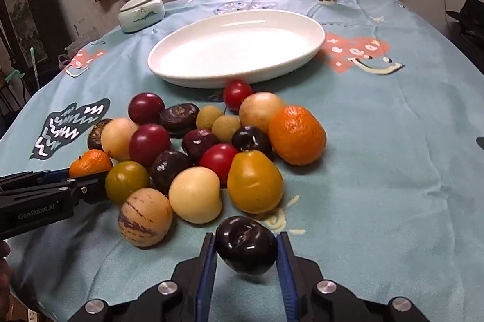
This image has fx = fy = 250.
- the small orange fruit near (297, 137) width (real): 4.7 centimeters
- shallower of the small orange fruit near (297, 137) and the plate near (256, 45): The small orange fruit
